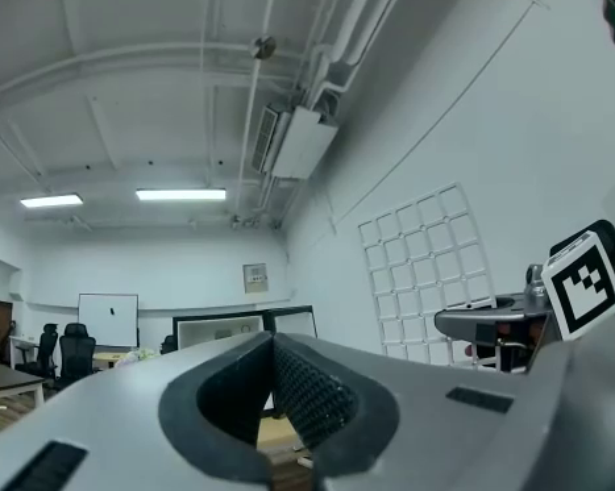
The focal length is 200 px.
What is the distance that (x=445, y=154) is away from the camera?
1255 millimetres

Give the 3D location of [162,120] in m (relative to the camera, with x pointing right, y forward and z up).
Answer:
(-1.695, 1.740, 1.534)

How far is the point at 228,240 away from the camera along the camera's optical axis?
3724mm

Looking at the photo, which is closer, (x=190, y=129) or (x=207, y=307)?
(x=190, y=129)

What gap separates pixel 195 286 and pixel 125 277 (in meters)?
1.374

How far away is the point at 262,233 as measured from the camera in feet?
13.357

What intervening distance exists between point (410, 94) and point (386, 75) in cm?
39.5

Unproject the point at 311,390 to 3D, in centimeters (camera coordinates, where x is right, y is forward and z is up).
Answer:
(0.4, 7.8, -6.3)

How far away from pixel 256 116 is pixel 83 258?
414.2cm

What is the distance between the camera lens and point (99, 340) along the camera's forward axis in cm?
205.6

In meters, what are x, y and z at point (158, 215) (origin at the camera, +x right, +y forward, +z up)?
(-2.663, 2.940, 0.538)

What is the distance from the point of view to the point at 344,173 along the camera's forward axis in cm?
229.5

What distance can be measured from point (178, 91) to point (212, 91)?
39.8cm

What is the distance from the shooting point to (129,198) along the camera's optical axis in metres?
2.485

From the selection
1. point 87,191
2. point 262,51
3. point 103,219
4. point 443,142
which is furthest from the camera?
point 103,219

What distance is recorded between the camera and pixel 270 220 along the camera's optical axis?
401.8 centimetres

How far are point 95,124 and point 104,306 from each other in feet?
9.527

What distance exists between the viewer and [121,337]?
88.58 inches

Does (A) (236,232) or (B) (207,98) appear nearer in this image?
(B) (207,98)

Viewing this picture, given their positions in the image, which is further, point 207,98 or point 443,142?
point 207,98

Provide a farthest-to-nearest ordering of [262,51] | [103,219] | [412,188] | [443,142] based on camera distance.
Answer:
[103,219], [412,188], [443,142], [262,51]

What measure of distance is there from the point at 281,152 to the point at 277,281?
2.492 m

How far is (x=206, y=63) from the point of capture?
137.8 cm
